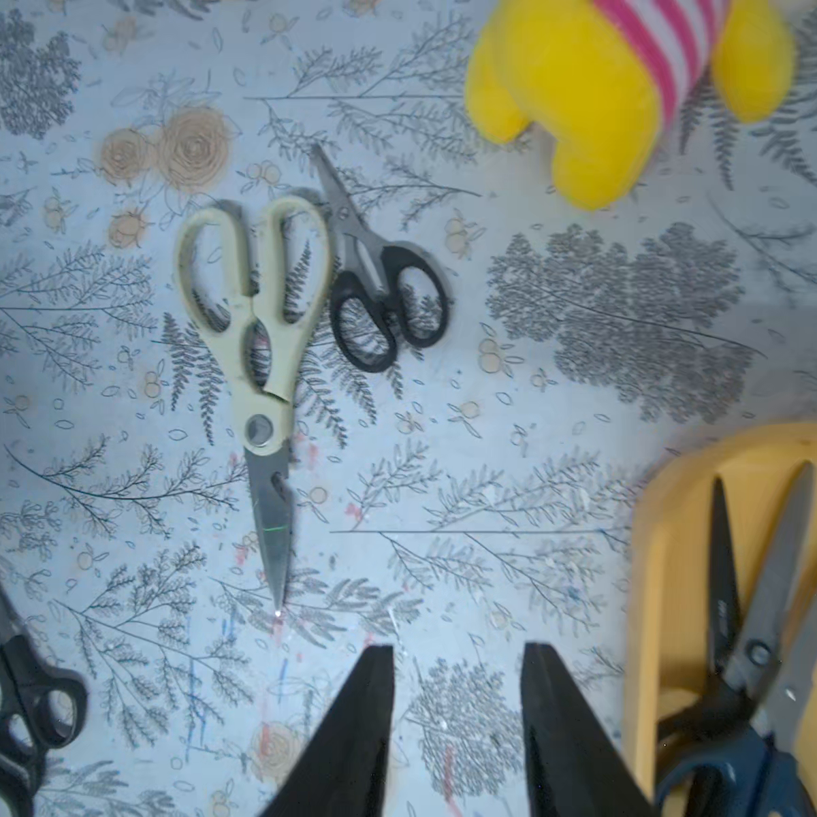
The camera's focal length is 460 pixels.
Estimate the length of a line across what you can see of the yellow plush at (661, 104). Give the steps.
Real size ~ 12.8 cm
Edges: (466, 104), (778, 104)
Size in pixels = 778 - 466 = 312 px
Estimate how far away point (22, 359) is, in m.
0.255
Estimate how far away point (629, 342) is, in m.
0.221
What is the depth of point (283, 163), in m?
0.243
